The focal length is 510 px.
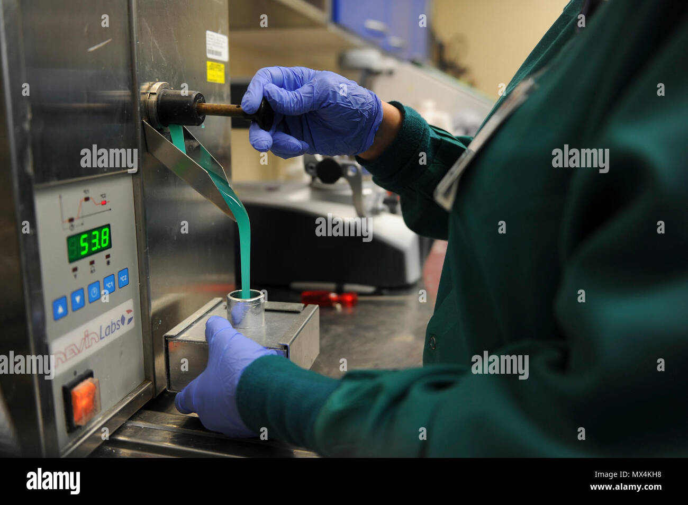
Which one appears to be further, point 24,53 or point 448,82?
point 448,82

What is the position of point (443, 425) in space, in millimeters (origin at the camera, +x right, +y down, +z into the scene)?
(80, 139, 411)

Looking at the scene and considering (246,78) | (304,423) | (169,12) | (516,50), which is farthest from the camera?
(516,50)

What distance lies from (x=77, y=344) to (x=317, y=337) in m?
0.35

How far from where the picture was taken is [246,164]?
87.8 inches

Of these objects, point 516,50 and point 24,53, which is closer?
point 24,53

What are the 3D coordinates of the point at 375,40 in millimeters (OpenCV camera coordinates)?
(148, -996, 2402)

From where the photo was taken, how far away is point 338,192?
4.20 ft

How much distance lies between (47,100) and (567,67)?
1.50ft

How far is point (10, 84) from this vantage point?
42 centimetres

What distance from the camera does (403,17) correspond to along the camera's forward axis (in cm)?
273

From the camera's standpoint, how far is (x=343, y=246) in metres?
1.19

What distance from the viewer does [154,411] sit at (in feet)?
2.20

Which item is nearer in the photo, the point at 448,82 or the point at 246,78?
the point at 246,78

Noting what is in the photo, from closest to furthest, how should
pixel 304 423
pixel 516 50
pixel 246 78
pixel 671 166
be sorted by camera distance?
1. pixel 671 166
2. pixel 304 423
3. pixel 246 78
4. pixel 516 50

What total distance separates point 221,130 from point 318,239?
416 millimetres

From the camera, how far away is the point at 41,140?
46 centimetres

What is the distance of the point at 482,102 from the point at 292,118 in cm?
234

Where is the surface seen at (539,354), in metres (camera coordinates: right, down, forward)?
(0.16, 0.08, 0.41)

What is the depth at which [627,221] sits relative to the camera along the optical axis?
0.34 meters

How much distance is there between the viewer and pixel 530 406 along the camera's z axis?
38 centimetres

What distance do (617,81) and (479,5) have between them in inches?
134

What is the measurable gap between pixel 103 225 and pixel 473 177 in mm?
398
